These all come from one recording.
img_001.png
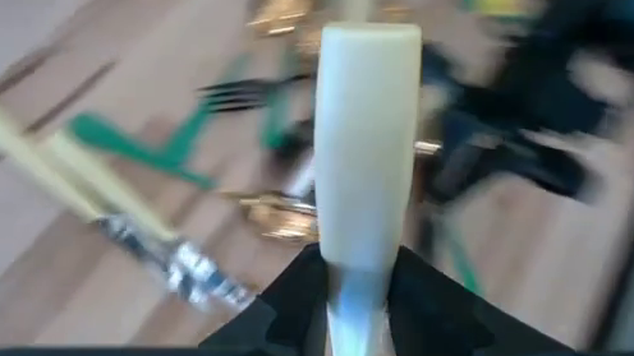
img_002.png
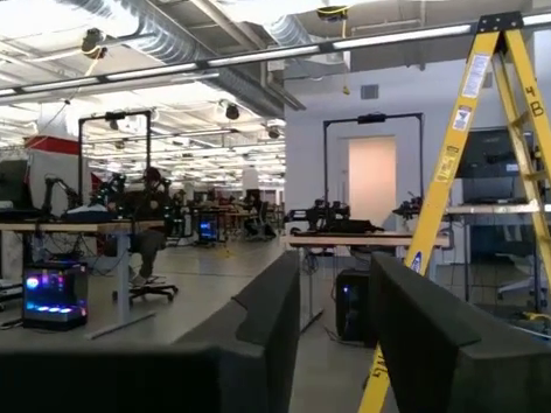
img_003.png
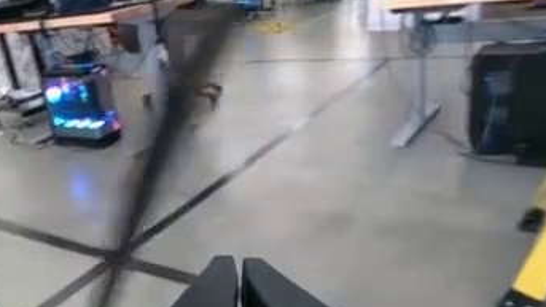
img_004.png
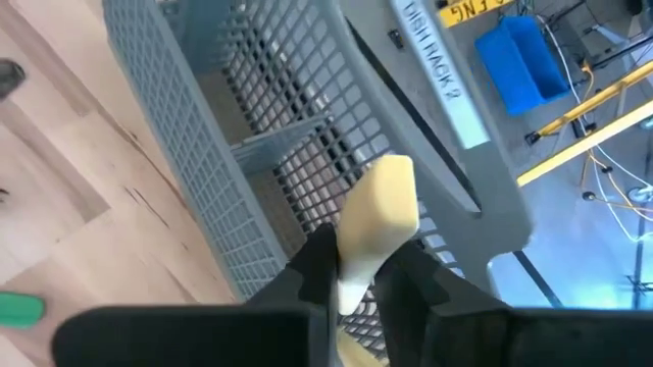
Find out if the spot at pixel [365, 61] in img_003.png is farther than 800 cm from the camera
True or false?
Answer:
false
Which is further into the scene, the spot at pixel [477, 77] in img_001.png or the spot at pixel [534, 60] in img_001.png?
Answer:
spot at pixel [477, 77] in img_001.png
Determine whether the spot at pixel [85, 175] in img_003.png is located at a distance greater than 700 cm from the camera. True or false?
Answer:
false
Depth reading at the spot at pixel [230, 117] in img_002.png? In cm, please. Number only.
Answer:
583.9
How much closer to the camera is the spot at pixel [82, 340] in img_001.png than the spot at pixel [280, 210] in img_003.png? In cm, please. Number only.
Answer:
203.5
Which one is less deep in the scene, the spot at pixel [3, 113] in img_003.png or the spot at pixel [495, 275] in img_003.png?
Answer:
spot at pixel [495, 275] in img_003.png
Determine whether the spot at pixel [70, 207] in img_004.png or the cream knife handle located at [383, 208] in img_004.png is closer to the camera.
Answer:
cream knife handle located at [383, 208] in img_004.png
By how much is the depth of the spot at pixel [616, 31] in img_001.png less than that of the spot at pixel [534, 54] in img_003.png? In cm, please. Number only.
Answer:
209.5
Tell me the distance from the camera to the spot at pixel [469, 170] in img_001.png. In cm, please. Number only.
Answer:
33.8
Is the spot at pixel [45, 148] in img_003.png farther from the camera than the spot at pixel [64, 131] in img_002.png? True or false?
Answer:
false
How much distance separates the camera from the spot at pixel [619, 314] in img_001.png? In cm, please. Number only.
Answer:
51.3
